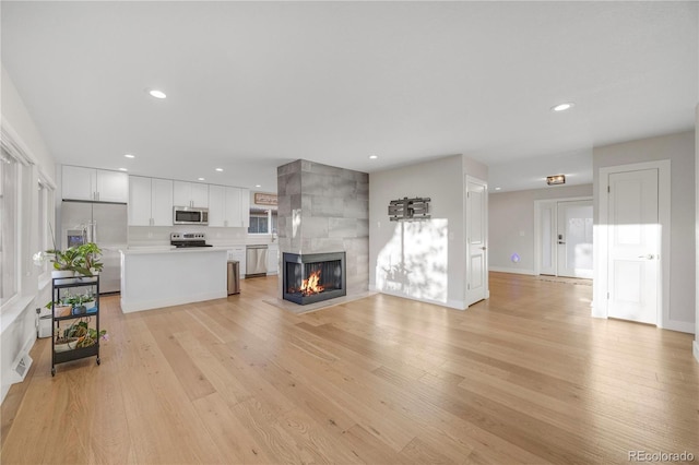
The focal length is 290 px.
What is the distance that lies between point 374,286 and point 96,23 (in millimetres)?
5087

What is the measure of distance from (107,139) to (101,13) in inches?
106

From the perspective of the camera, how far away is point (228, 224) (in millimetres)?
7254

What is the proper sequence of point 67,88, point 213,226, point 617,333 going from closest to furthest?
1. point 67,88
2. point 617,333
3. point 213,226

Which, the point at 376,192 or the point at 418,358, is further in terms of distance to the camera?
the point at 376,192

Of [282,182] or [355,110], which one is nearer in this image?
[355,110]

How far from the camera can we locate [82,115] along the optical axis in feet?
9.34

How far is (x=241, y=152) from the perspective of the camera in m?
4.17

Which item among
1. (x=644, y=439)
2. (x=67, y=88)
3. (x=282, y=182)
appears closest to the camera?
(x=644, y=439)

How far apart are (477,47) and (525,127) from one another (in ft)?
5.94

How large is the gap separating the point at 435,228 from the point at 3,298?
5020mm

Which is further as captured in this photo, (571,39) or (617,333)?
(617,333)

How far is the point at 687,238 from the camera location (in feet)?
11.0

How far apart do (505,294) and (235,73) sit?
18.5ft

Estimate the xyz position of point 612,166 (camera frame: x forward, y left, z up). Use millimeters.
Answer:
(3807, -3495, 879)

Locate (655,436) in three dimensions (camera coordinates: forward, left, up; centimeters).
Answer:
(167, -179, -119)

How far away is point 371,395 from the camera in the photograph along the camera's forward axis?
209cm

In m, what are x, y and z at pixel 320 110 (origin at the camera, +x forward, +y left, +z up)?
(2.75, 0.28, 1.17)

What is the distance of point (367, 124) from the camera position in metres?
3.12

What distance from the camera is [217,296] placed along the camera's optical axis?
5.13 metres

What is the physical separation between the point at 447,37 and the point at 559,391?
259 cm

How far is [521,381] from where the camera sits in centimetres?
228

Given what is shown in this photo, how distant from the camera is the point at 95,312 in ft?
8.55
